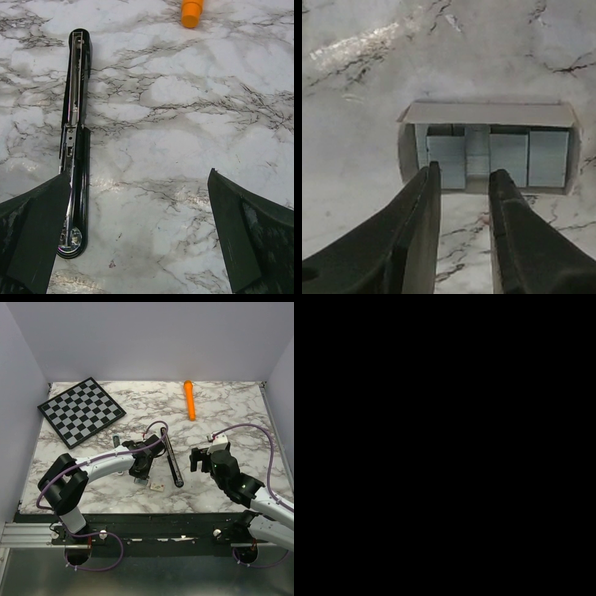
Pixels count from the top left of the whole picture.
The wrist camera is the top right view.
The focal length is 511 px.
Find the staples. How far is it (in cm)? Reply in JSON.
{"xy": [508, 157], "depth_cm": 16.7}
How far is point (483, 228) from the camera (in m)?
0.201
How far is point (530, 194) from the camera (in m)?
0.175
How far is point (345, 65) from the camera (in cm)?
16.5
